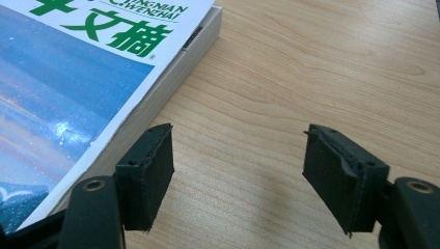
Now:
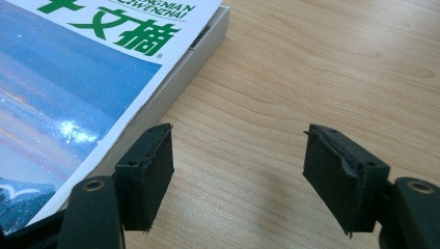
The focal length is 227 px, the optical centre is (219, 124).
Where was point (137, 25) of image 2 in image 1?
[130, 26]
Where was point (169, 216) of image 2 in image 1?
[163, 215]
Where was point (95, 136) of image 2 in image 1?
[88, 137]
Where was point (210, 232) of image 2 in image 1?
[203, 231]
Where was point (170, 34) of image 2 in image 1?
[163, 35]
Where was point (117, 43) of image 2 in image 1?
[110, 44]
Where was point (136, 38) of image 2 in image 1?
[129, 40]
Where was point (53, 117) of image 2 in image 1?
[46, 119]
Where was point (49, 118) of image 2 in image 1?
[42, 120]
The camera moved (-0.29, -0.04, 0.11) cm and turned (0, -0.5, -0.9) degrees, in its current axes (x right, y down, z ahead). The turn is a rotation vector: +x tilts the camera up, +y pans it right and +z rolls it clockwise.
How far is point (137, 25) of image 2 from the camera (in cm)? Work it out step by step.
In image 1: (130, 26)
Lens distortion: small
With the camera's turn undone = (130, 26) rotated by (0, 0.5, 0.9) degrees = (134, 25)
Disparity in x = 134 − 137 = -3 px, too small to triangulate
Depth ≈ 14.5 cm
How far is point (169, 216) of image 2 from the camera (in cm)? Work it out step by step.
In image 1: (163, 215)
Lens distortion: small
With the camera's turn undone = (163, 215) rotated by (0, 0.5, 0.9) degrees = (164, 214)
Disparity in x = 164 − 169 = -5 px, too small to triangulate
Depth ≈ 10.8 cm
